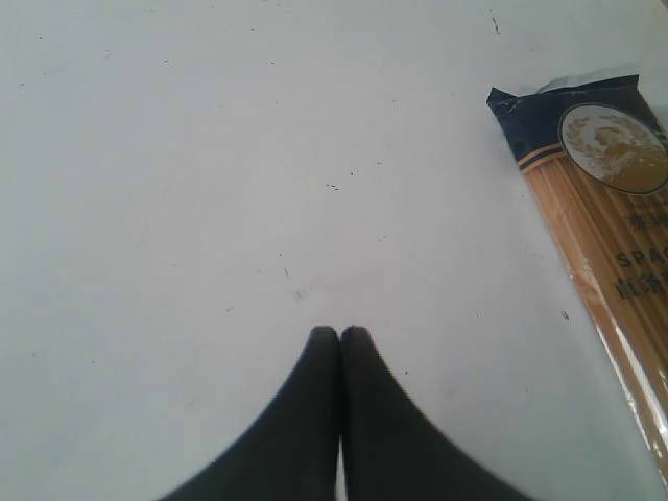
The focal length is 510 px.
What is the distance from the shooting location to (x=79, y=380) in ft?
0.81

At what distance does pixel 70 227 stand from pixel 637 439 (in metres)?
0.31

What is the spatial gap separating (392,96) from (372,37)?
88mm

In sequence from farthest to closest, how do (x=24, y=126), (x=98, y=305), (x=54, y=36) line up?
(x=54, y=36)
(x=24, y=126)
(x=98, y=305)

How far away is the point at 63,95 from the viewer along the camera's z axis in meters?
0.41

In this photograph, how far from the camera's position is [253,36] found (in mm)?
457

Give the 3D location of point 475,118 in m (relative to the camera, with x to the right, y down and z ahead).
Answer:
(0.099, -0.075, 0.357)

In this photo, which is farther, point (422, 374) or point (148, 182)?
point (148, 182)

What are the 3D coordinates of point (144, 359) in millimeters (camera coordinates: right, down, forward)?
(-91, 64, 251)

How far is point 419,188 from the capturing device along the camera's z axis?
31.6cm

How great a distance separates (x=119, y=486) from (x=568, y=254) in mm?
232

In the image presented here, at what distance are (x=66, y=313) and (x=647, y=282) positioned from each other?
285mm

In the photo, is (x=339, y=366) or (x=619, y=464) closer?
(x=339, y=366)

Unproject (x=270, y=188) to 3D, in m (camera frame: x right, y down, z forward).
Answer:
(-0.039, -0.024, 0.324)

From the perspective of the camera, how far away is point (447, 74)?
395mm

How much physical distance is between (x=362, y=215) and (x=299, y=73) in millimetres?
164

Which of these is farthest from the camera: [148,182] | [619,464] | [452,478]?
[148,182]

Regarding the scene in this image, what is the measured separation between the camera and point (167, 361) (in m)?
0.25

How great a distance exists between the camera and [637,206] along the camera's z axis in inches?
10.21

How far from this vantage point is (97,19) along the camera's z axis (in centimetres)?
50.0

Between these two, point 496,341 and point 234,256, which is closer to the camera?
point 496,341

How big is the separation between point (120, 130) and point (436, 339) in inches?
10.67

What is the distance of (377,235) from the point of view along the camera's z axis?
293mm
